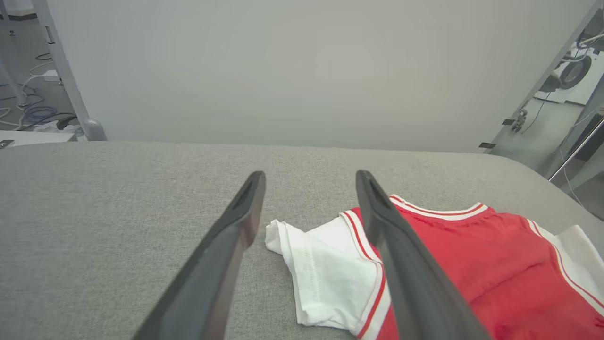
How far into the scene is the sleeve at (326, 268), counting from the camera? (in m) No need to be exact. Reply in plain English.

Estimated at 0.20 m.

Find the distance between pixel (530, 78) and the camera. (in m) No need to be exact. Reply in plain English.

It's roughly 0.60 m from the lens.

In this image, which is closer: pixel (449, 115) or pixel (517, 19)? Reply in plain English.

The closer one is pixel (517, 19).

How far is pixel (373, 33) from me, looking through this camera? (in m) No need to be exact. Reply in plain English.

Close to 0.50 m.

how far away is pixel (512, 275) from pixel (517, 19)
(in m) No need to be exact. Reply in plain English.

Roughly 0.59 m in a straight line.

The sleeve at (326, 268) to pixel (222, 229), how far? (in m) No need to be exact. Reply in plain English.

About 0.15 m apart.

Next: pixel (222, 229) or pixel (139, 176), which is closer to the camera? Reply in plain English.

Pixel (222, 229), it seems.

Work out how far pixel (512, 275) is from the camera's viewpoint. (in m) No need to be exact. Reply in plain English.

Pixel (512, 275) sits about 0.24 m away.

